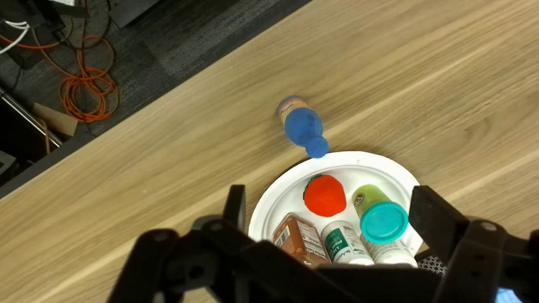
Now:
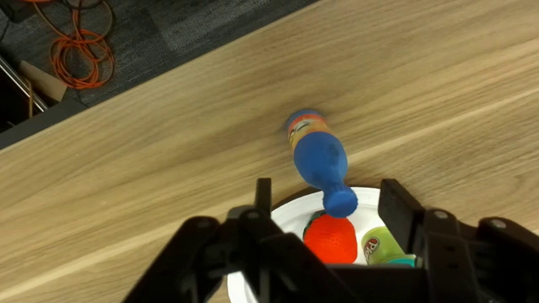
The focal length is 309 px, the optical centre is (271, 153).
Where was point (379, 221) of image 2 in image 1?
[363, 180]
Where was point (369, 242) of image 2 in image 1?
[357, 197]
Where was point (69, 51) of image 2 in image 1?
[76, 89]
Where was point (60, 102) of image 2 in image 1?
[73, 137]
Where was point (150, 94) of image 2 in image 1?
[173, 100]
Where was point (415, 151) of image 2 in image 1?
[381, 119]
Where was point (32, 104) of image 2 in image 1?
[48, 141]
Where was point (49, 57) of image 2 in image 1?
[59, 96]
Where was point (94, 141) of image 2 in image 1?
[135, 141]
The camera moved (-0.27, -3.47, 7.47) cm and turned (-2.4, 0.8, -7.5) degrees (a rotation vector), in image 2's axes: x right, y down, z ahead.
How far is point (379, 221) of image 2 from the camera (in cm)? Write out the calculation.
Match in image 1: (363, 180)
Lens distortion: small
Without the rotation = (363, 180) rotated by (2.4, -0.8, 7.5) degrees = (355, 178)
Disparity in y = 178 - 221 = -43 px
Pixels from centre = 178 - 153 = 25 px
Depth = (focal length × move down - pixels from centre × move ahead) / disparity = (309 × (-3.47) - 25 × 7.47) / (-43) = (-1072.23 - 186.75) / (-43) = -1258.98 / (-43) = 29.3 cm
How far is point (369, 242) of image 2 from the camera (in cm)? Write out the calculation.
Match in image 1: (357, 197)
Lens distortion: small
Without the rotation = (357, 197) rotated by (2.4, -0.8, 7.5) degrees = (346, 194)
Disparity in y = 194 - 242 = -48 px
Pixels from centre = 194 - 153 = 41 px
Depth = (focal length × move down - pixels from centre × move ahead) / disparity = (309 × (-3.47) - 41 × 7.47) / (-48) = (-1072.23 - 306.27) / (-48) = -1378.5 / (-48) = 28.7 cm
